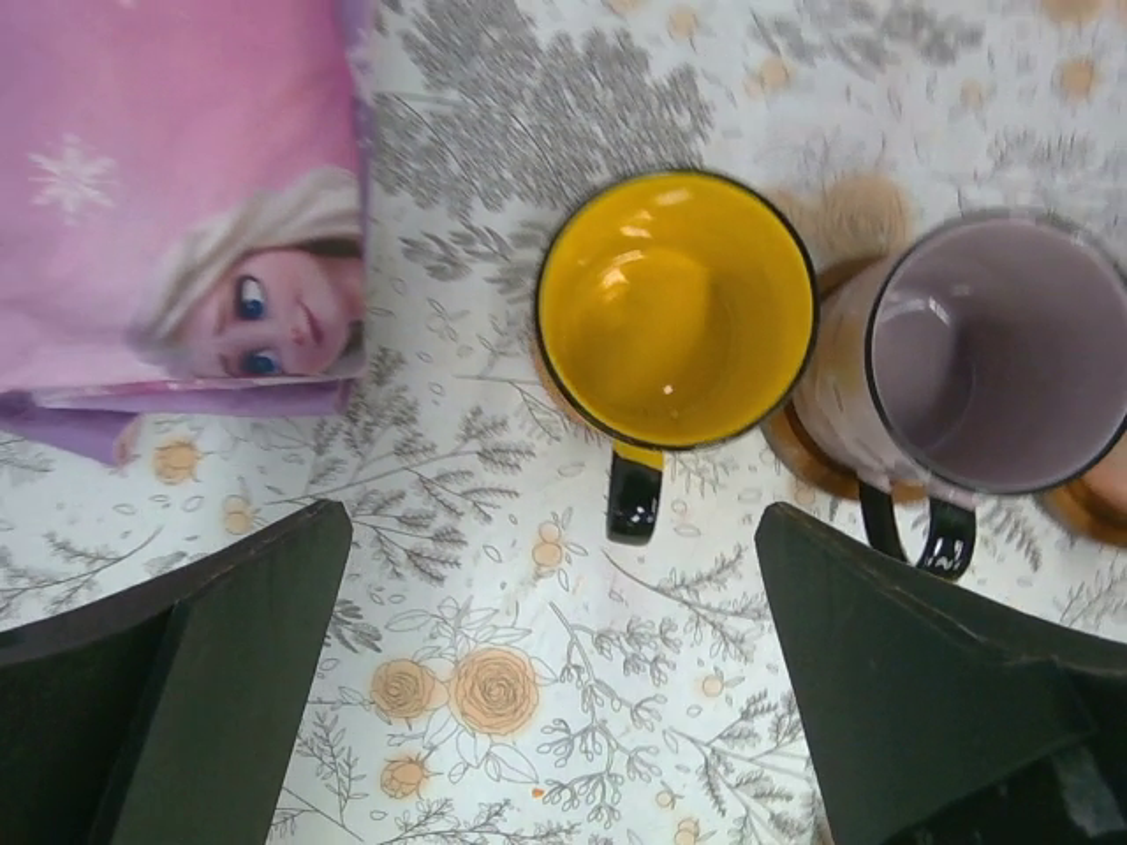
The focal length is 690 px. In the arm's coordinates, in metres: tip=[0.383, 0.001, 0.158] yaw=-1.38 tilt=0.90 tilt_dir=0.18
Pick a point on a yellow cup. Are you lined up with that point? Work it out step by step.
Yellow cup: at (678, 300)
Going straight down, the gripper lands at: (550, 482)
Gap right in the picture ≈ 0.055 m
Gap up in the picture ≈ 0.079 m
Picture right, in the arm's axes = (cos(yaw), sin(yaw)) = (cos(-1.38), sin(-1.38)) = (0.190, -0.982)
Picture up, in the arm's axes = (-sin(yaw), cos(yaw)) = (0.982, 0.190)
Move = gap right × picture right + gap up × picture up = 0.055 × (0.190, -0.982) + 0.079 × (0.982, 0.190) = (0.088, -0.039) m
New position = tip + move = (0.383, 0.001) + (0.088, -0.039) = (0.471, -0.038) m
Length of the move = √(0.088² + (-0.039)²) = 0.096 m
Lined up (within 0.02 m)? 0.096 ≥ 0.02, so no
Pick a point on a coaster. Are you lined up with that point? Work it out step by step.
Coaster: at (796, 449)
Going straight down, the gripper lands at: (550, 482)
Gap right in the picture ≈ 0.105 m
Gap up in the picture ≈ 0.015 m
Picture right, in the arm's axes = (cos(yaw), sin(yaw)) = (cos(-1.38), sin(-1.38)) = (0.190, -0.982)
Picture up, in the arm's axes = (-sin(yaw), cos(yaw)) = (0.982, 0.190)
Move = gap right × picture right + gap up × picture up = 0.105 × (0.190, -0.982) + 0.015 × (0.982, 0.190) = (0.035, -0.100) m
New position = tip + move = (0.383, 0.001) + (0.035, -0.100) = (0.418, -0.099) m
Length of the move = √(0.035² + (-0.100)²) = 0.106 m
Lined up (within 0.02 m)? 0.106 ≥ 0.02, so no
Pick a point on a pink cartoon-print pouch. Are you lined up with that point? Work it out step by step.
Pink cartoon-print pouch: at (182, 215)
Going straight down, the gripper lands at: (550, 482)
Gap right in the picture ≈ -0.150 m
Gap up in the picture ≈ 0.108 m
Picture right, in the arm's axes = (cos(yaw), sin(yaw)) = (cos(-1.38), sin(-1.38)) = (0.190, -0.982)
Picture up, in the arm's axes = (-sin(yaw), cos(yaw)) = (0.982, 0.190)
Move = gap right × picture right + gap up × picture up = -0.150 × (0.190, -0.982) + 0.108 × (0.982, 0.190) = (0.078, 0.168) m
New position = tip + move = (0.383, 0.001) + (0.078, 0.168) = (0.461, 0.169) m
Length of the move = √(0.078² + 0.168²) = 0.185 m
Lined up (within 0.02 m)? 0.185 ≥ 0.02, so no
